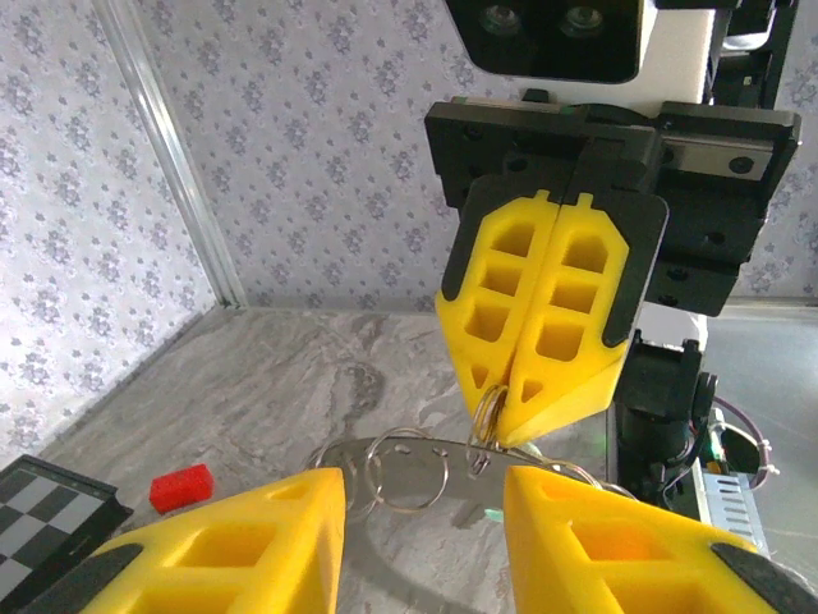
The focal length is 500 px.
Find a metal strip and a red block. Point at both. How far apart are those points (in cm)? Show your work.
Metal strip: pixel (151, 108), depth: about 83.7 cm
Red block: pixel (185, 486), depth: about 55.9 cm
Offset in the image plane: about 56.9 cm
Depth offset = 83.7 - 55.9 = 27.8 cm
Straight-line distance = sqrt(offset in the image plane^2 + depth offset^2) = sqrt(56.9^2 + 27.8^2) = 63.3 cm
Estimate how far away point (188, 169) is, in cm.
90.5
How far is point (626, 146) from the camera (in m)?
0.13
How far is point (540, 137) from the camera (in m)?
0.14
